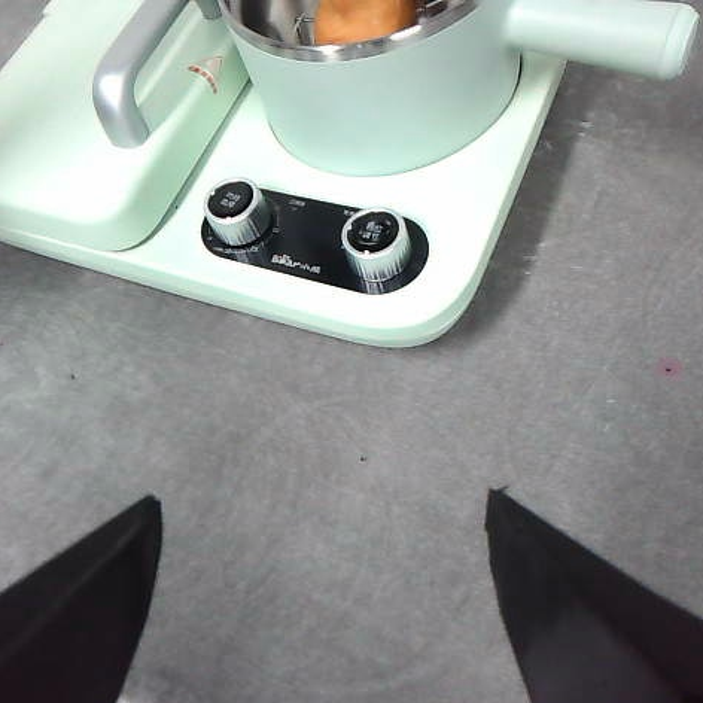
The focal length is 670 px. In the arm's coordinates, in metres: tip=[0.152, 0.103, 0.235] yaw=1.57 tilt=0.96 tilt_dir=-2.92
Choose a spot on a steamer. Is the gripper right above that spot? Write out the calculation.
Steamer: at (396, 88)
Spot straight below the gripper: (465, 671)
Error right in the picture ≈ 0.008 m (measured in the arm's xy plane; from this camera angle, the point appears left of the landing spot)
Error up in the picture ≈ 0.240 m
Picture right, in the arm's axes = (cos(yaw), sin(yaw)) = (cos(1.57), sin(1.57)) = (0.001, 1.000)
Picture up, in the arm's axes = (-sin(yaw), cos(yaw)) = (-1.000, 0.001)
Move = error right × picture right + error up × picture up = 0.008 × (0.001, 1.000) + 0.240 × (-1.000, 0.001) = (-0.240, 0.008) m
New position = tip + move = (0.152, 0.103) + (-0.240, 0.008) = (-0.088, 0.111) m
Length of the move = √((-0.240)² + 0.008²) = 0.240 m
Lined up (within 0.02 m)? 0.240 ≥ 0.02, so no
